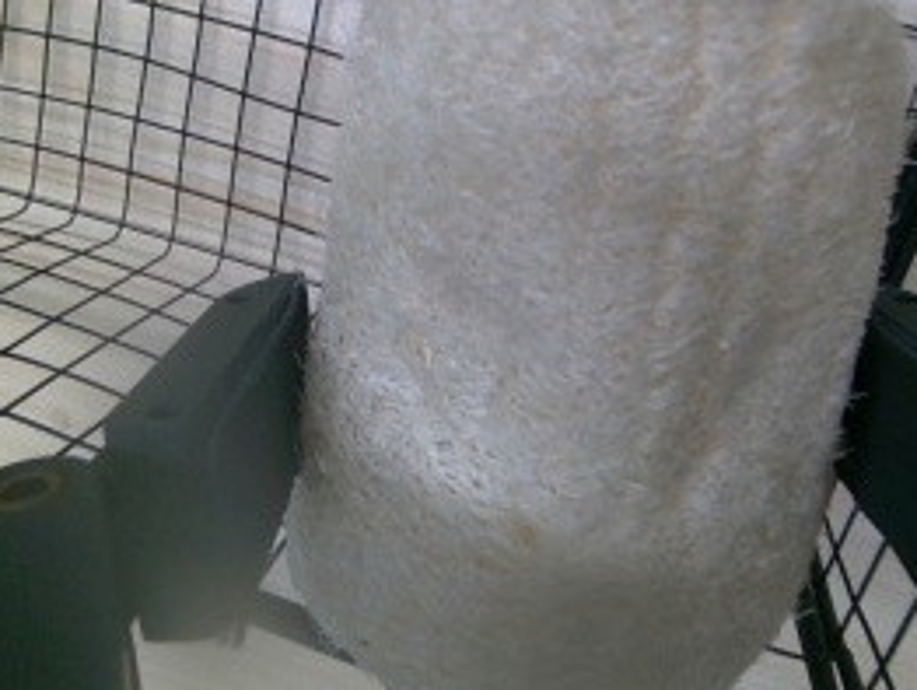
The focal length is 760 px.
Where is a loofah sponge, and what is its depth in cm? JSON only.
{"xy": [621, 162], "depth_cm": 6.3}
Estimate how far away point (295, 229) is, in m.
0.172
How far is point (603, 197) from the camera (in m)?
0.064
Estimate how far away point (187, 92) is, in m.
0.171
